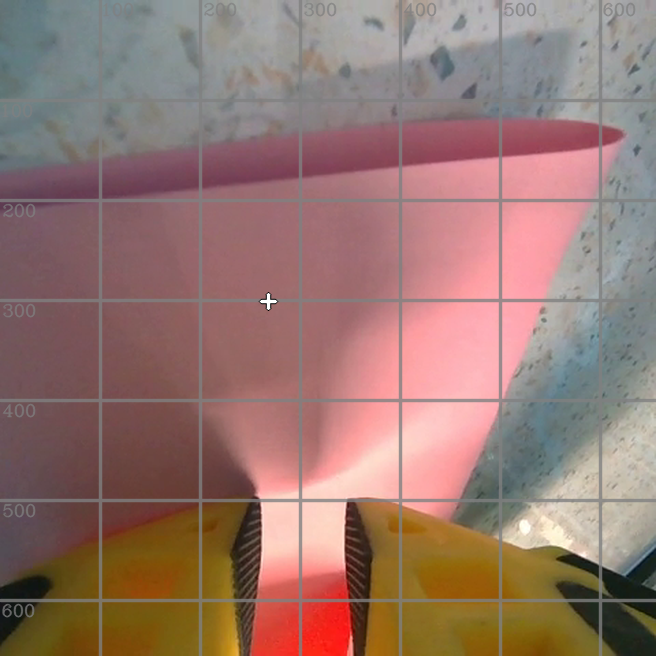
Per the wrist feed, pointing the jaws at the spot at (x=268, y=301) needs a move up.
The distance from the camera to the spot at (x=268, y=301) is 72 millimetres.
